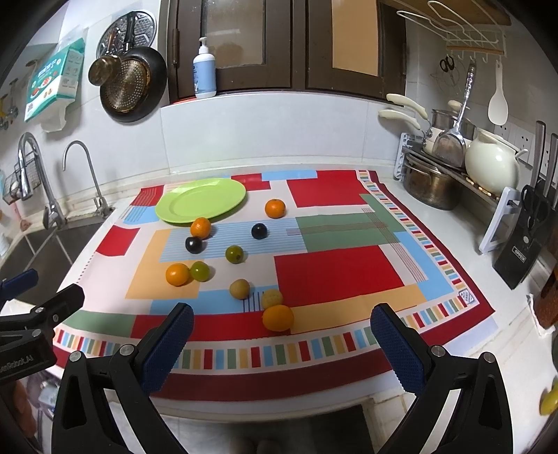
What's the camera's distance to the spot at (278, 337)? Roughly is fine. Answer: Roughly 23 cm
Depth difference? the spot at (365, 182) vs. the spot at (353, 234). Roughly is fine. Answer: Roughly 19 cm
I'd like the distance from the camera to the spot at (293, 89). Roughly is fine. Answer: Roughly 51 cm
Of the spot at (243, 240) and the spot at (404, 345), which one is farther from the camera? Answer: The spot at (243, 240)
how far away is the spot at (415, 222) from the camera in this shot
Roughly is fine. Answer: Roughly 43 cm
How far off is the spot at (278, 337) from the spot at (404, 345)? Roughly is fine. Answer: Roughly 18 cm
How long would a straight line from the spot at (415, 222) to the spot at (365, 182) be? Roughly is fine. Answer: Roughly 21 cm
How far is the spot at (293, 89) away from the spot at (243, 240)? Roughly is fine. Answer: Roughly 47 cm
